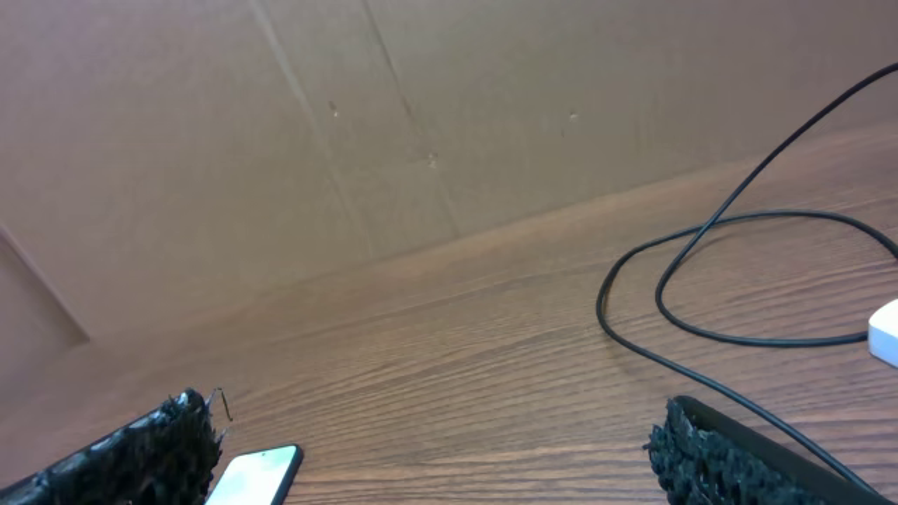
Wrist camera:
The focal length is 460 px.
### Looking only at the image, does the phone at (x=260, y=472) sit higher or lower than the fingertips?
lower

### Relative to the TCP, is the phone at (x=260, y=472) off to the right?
no

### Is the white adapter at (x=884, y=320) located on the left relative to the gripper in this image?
no

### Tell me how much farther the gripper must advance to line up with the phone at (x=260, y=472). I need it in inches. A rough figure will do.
about 8in

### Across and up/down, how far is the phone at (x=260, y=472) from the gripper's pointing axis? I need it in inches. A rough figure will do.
6in to the left and 10in down

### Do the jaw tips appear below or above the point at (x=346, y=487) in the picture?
above

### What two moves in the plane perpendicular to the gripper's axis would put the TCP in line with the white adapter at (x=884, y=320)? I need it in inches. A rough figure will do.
10in to the right and 3in down

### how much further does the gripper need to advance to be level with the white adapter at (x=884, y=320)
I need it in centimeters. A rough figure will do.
about 15cm

